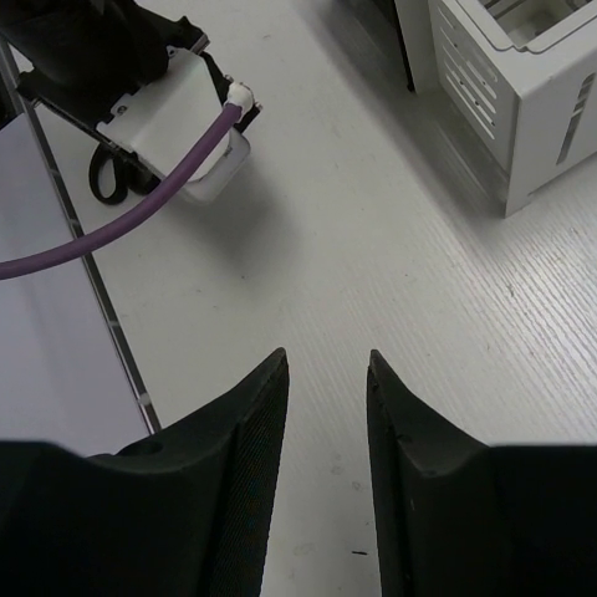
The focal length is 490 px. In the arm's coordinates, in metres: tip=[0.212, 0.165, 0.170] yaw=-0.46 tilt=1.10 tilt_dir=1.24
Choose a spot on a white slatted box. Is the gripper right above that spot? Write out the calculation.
White slatted box: pixel (571, 75)
Where the gripper would land: (401, 383)
Offset right in the image ≈ 0.084 m
Offset up in the image ≈ 0.108 m
Image right, in the arm's axes = (cos(yaw), sin(yaw)) = (cos(-0.46), sin(-0.46)) = (0.896, -0.444)
Image up, in the arm's axes = (-sin(yaw), cos(yaw)) = (0.444, 0.896)
Move = offset right × image right + offset up × image up = 0.084 × (0.896, -0.444) + 0.108 × (0.444, 0.896) = (0.123, 0.059) m
New position = tip + move = (0.212, 0.165) + (0.123, 0.059) = (0.335, 0.224) m
Distance to move = √(0.123² + 0.059²) = 0.136 m
Lined up (within 0.02 m)? 0.136 ≥ 0.02, so no
